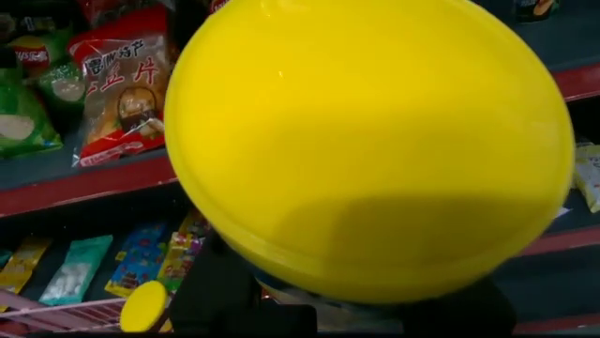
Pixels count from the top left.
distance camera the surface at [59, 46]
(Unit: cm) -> ~58.0cm.
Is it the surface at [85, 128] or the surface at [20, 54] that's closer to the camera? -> The surface at [85, 128].
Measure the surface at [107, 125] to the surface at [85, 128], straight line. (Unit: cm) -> ~5.9cm.
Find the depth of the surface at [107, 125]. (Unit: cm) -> ~47.2cm.
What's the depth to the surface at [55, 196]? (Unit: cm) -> ~47.9cm.
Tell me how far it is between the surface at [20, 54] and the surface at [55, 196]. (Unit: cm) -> ~31.1cm.
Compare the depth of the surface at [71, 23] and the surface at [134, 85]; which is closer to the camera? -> The surface at [134, 85].
